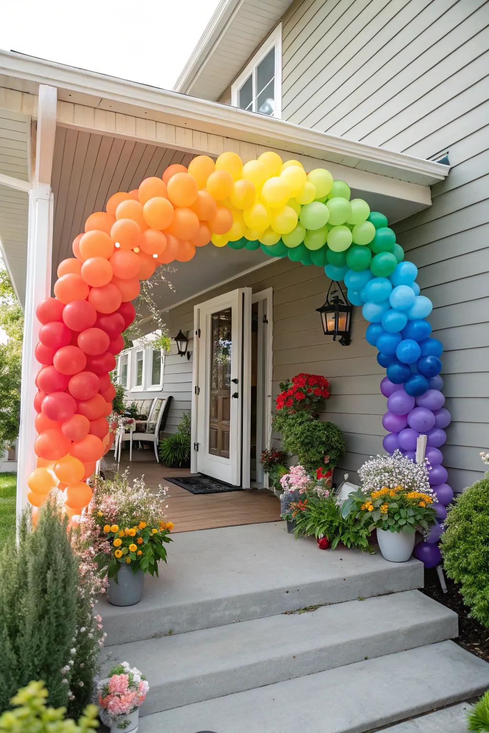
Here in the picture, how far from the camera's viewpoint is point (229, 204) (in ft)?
9.23

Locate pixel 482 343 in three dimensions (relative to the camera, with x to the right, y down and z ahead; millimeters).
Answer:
(1520, -145, 3262)

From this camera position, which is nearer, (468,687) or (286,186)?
(468,687)

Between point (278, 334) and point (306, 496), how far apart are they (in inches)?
85.1

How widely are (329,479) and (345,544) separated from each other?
35.9 inches

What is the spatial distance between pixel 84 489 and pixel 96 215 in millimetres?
1362

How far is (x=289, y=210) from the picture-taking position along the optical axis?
2889mm

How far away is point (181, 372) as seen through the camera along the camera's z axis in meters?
7.88

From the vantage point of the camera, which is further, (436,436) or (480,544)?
(436,436)

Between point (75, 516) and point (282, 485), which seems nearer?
point (75, 516)

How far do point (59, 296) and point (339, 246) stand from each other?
1.62 m

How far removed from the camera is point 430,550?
3303 millimetres

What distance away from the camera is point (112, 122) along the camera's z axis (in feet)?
8.98

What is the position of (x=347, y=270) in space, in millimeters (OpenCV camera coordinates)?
(679, -628, 3346)

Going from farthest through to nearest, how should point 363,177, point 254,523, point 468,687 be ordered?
point 254,523 > point 363,177 > point 468,687

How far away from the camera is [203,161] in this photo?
8.91ft

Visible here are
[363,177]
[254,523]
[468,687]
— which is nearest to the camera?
[468,687]

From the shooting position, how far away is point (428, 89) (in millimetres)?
3762

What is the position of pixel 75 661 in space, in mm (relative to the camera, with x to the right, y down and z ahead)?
(-588, 1029, 1775)

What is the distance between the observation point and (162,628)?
251 cm

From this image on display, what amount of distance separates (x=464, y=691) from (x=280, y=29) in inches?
255

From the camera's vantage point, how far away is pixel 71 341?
248 cm

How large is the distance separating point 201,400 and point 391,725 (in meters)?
4.61
